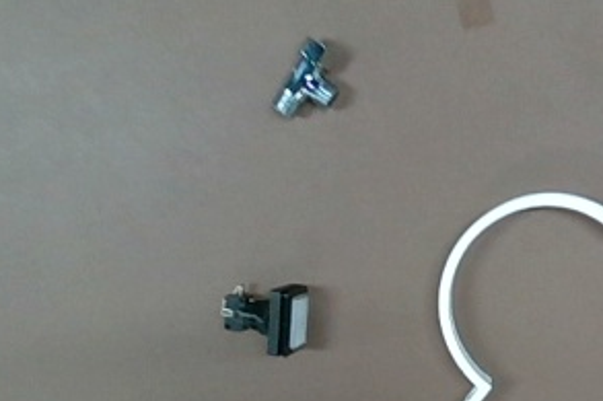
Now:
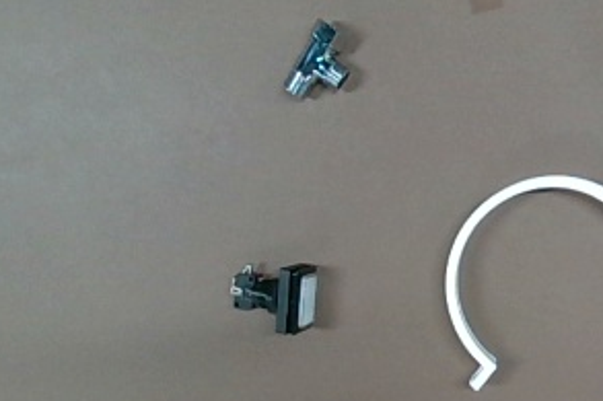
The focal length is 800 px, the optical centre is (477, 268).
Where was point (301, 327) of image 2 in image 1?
[293, 349]
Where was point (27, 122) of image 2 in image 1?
[14, 143]
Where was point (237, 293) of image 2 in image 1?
[228, 314]
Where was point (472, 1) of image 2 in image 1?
[463, 17]
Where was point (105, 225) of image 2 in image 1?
[94, 246]
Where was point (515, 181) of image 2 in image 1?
[508, 200]
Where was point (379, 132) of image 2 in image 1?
[370, 150]
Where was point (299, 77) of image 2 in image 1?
[288, 95]
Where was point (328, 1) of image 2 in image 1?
[317, 18]
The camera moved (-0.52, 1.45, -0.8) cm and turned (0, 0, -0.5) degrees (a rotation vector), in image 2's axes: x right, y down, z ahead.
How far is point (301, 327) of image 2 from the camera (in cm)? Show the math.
Match in image 1: (293, 349)
Lens distortion: small
With the camera's turn undone = (293, 349) rotated by (0, 0, 0.5) degrees = (292, 347)
Parallax in y = 347 - 327 = 20 px
Pixels from centre = 347 - 268 = 79 px
Depth = (focal length * move down - pixels from centre * move ahead) / parallax = (800 * 1.45 - 79 * (-0.8)) / 20 = (1160 - (-63.2)) / 20 = 1223.2 / 20 = 61.2 cm
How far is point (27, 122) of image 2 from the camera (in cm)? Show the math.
Match in image 1: (14, 143)
Lens distortion: small
With the camera's turn undone = (14, 143) rotated by (0, 0, 0.5) degrees = (15, 139)
Parallax in y = 139 - 122 = 17 px
Pixels from centre = 139 - 268 = -129 px
Depth = (focal length * move down - pixels from centre * move ahead) / parallax = (800 * 1.45 - (-129) * (-0.8)) / 17 = (1160 - 103.2) / 17 = 1056.8 / 17 = 62.2 cm
